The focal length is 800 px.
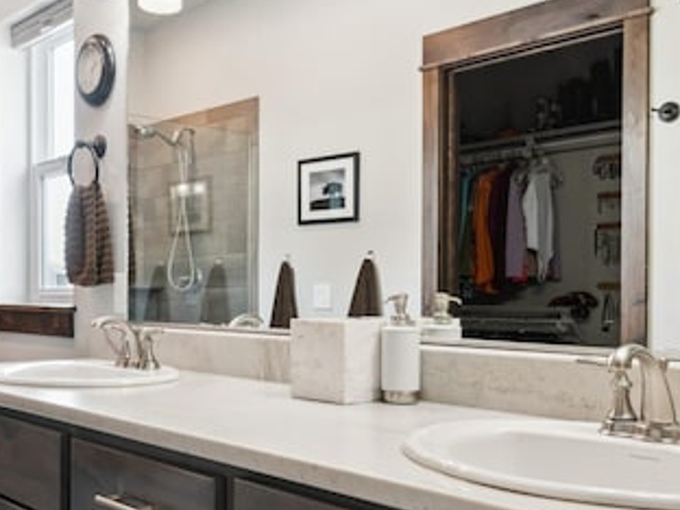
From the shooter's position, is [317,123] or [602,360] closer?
[602,360]

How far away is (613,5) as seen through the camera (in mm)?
1345

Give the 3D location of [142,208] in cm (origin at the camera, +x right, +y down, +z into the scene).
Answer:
(-56, -13, 223)

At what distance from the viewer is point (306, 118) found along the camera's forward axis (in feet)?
5.89

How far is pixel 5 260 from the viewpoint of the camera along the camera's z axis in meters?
2.75

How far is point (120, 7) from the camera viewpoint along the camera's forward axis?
2.27 m

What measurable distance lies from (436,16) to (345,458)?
0.93m

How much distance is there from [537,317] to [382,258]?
13.1 inches

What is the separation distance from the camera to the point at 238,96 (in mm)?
1963

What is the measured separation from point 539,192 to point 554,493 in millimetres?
721

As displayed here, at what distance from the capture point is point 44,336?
8.21ft

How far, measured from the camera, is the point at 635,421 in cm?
113

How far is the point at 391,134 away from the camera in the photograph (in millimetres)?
1627

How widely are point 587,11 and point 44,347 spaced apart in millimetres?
1904

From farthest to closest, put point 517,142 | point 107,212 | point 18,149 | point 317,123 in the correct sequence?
point 18,149 > point 107,212 > point 317,123 > point 517,142

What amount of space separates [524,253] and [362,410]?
1.28 feet

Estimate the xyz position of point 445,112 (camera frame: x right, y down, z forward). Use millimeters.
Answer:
(194, -267, 1547)

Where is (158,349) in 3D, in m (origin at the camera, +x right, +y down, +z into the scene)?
(-0.50, 0.26, 2.15)

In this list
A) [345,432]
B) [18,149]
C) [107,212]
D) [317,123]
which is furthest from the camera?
[18,149]

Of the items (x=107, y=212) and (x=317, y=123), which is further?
(x=107, y=212)

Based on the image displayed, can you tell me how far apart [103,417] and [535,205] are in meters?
0.81

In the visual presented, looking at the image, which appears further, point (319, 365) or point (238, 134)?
point (238, 134)

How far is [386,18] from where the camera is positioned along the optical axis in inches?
65.1
